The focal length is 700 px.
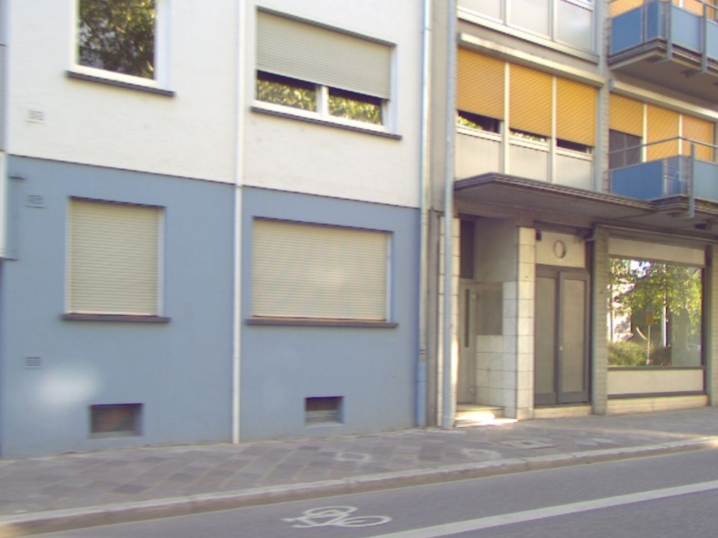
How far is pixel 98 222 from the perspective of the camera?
8.37 meters

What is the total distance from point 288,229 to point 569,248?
245 inches

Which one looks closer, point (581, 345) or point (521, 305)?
point (521, 305)

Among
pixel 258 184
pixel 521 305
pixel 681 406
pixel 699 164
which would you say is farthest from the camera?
pixel 681 406

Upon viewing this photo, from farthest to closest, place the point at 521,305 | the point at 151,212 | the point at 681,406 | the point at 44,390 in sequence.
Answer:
the point at 681,406 → the point at 521,305 → the point at 151,212 → the point at 44,390

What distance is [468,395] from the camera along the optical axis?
521 inches

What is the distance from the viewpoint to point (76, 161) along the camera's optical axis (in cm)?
820

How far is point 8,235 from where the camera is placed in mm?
7581

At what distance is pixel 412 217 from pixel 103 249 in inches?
195

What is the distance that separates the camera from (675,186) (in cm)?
1333

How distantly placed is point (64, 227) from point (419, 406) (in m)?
5.97

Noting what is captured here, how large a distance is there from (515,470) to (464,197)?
483cm

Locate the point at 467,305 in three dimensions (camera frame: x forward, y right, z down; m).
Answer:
(13.35, 1.95, 0.66)

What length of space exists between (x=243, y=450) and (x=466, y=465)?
2.71 meters

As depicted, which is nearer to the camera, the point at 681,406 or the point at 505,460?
the point at 505,460

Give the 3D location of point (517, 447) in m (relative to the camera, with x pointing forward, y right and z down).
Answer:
(9.62, 2.09, 2.30)

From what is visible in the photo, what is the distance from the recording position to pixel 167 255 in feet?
28.8

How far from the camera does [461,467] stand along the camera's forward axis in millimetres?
8499

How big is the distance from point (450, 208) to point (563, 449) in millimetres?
4114

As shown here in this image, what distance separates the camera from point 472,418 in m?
11.9

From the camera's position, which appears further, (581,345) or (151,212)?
(581,345)

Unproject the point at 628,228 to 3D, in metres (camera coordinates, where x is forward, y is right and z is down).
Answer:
(14.91, 5.26, -0.72)

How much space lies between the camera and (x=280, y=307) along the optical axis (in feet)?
32.4
